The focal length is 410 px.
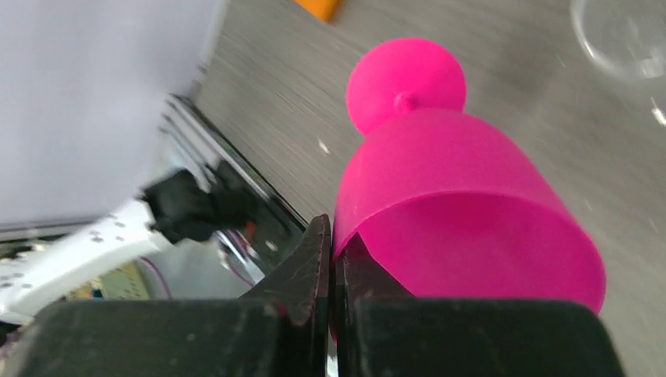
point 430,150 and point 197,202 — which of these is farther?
point 197,202

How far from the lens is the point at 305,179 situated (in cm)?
55.2

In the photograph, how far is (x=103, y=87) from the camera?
0.70 meters

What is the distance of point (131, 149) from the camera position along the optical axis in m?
0.80

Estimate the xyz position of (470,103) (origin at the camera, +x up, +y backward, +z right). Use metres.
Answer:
(0.082, -0.389, 0.134)

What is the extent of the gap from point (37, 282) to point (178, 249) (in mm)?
307

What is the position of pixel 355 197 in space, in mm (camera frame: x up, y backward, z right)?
(-3, -114, 6)

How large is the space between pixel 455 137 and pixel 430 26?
1.112ft

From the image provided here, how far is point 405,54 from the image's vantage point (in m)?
0.24

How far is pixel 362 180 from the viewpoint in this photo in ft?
0.39

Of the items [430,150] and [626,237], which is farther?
[626,237]

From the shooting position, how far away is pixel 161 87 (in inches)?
30.08

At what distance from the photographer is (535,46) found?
13.57 inches

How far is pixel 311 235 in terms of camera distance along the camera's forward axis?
4.64 inches

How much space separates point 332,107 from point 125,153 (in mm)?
492

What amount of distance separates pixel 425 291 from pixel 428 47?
0.15 metres

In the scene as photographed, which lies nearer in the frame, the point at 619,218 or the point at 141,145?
the point at 619,218

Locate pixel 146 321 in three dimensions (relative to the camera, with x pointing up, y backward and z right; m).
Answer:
(-0.011, -0.034, -0.015)

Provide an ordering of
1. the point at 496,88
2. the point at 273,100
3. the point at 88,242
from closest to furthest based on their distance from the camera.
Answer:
1. the point at 496,88
2. the point at 88,242
3. the point at 273,100

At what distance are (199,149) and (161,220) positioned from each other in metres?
0.24

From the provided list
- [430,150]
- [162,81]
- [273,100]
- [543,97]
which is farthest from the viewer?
[162,81]

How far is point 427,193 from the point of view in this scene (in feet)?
0.31

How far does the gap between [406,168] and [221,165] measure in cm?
60.1
